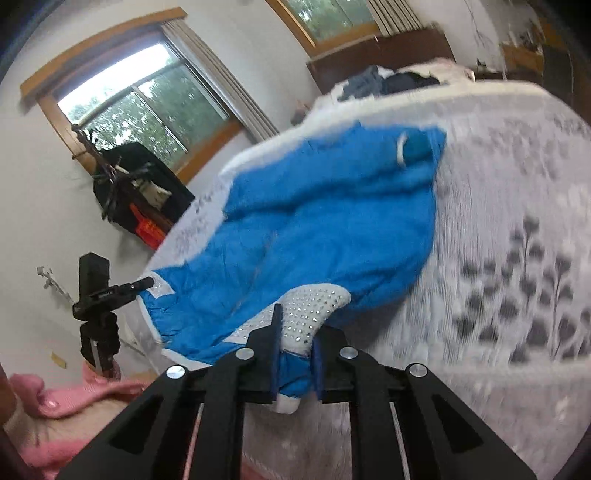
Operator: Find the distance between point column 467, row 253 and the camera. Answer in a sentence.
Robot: Measured from the camera, point column 467, row 253 is 19.0 cm away.
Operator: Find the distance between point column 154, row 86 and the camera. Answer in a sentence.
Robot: Measured from the camera, point column 154, row 86 is 140.0 cm away.
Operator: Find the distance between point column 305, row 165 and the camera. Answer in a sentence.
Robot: Measured from the camera, point column 305, row 165 is 41.3 cm away.
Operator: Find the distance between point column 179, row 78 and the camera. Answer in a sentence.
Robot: Measured from the camera, point column 179, row 78 is 157.1 cm away.
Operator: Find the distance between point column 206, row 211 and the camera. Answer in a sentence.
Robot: Measured from the camera, point column 206, row 211 is 72.0 cm away.
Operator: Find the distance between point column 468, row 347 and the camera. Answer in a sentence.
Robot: Measured from the camera, point column 468, row 347 is 14.0 cm away.
